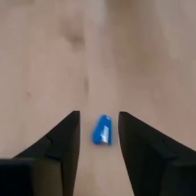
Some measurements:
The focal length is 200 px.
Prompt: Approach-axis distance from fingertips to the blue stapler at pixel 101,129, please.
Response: 13cm along the approach axis.

